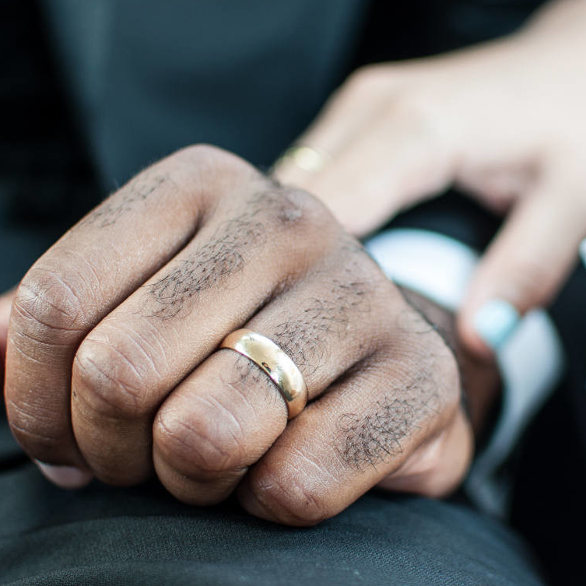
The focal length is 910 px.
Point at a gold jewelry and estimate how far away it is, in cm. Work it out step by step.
Location: (271, 366)
Endpoints: (236, 329), (305, 401)
Apparent size = √((305 − 236)² + (401 − 329)²) = 100 px
Real size ≈ 2.3 cm
Distance = focal length × real size ÷ apparent size = 910 × 2.3 ÷ 100 = 20.9 cm
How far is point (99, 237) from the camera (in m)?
0.22
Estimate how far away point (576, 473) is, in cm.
31.5
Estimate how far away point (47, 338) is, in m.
0.21
